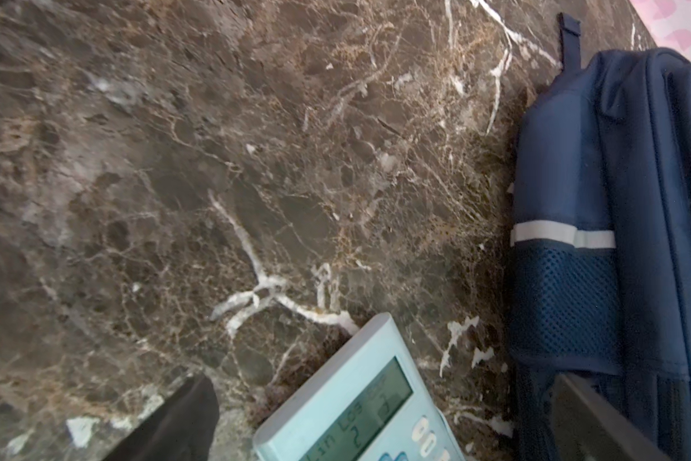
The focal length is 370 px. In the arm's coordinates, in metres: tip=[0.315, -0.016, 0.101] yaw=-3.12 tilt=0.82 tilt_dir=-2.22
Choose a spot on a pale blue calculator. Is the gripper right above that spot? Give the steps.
Pale blue calculator: pixel (358, 451)
Where the gripper would land: (262, 327)
Gap right in the image ≈ 0.041 m
Gap up in the image ≈ -0.053 m
Image right, in the arm's axes = (cos(yaw), sin(yaw)) = (cos(-3.12), sin(-3.12)) = (-1.000, -0.022)
Image up, in the arm's axes = (-sin(yaw), cos(yaw)) = (0.022, -1.000)
Move = gap right × image right + gap up × image up = 0.041 × (-1.000, -0.022) + (-0.053) × (0.022, -1.000) = (-0.042, 0.052) m
Goal = tip + move = (0.315, -0.016) + (-0.042, 0.052) = (0.273, 0.036) m
Distance to move = √((-0.042)² + 0.052²) = 0.067 m
Lined up (within 0.02 m)? 0.067 ≥ 0.02, so no
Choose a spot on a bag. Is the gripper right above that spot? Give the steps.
Bag: pixel (656, 302)
Where the gripper would land: (262, 327)
Gap right in the image ≈ 0.192 m
Gap up in the image ≈ 0.004 m
Image right, in the arm's axes = (cos(yaw), sin(yaw)) = (cos(-3.12), sin(-3.12)) = (-1.000, -0.022)
Image up, in the arm's axes = (-sin(yaw), cos(yaw)) = (0.022, -1.000)
Move = gap right × image right + gap up × image up = 0.192 × (-1.000, -0.022) + 0.004 × (0.022, -1.000) = (-0.192, -0.008) m
Goal = tip + move = (0.315, -0.016) + (-0.192, -0.008) = (0.123, -0.024) m
Distance to move = √((-0.192)² + (-0.008)²) = 0.192 m
Lined up (within 0.02 m)? 0.192 ≥ 0.02, so no
